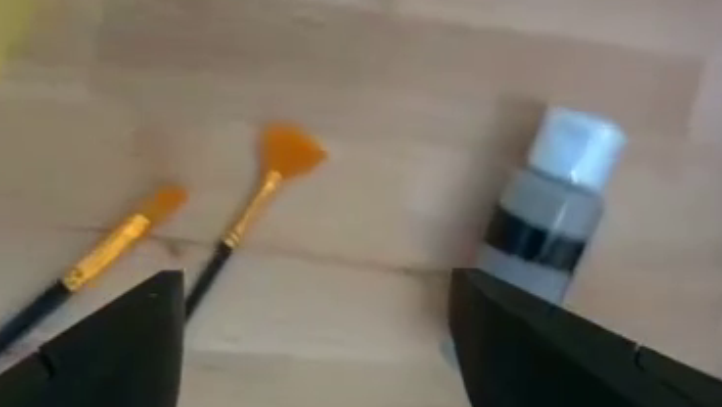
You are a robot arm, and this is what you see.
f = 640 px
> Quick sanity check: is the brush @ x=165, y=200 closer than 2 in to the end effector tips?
no
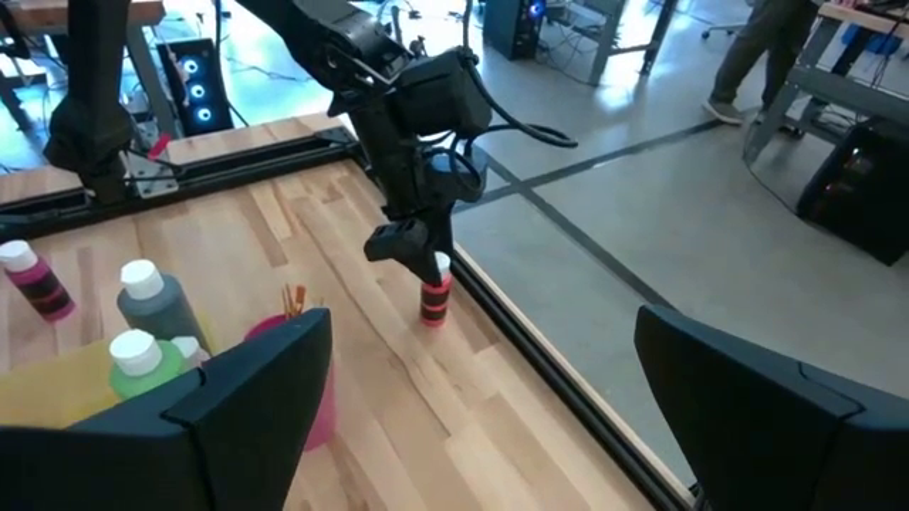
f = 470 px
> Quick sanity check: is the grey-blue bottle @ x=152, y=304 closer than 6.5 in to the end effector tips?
no
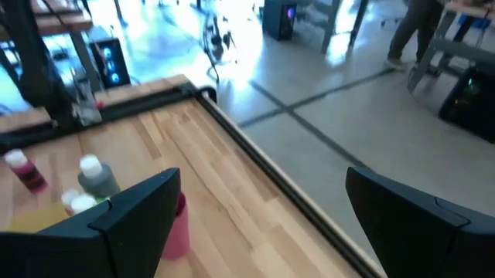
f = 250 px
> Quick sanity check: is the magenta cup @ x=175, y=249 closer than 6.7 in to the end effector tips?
no
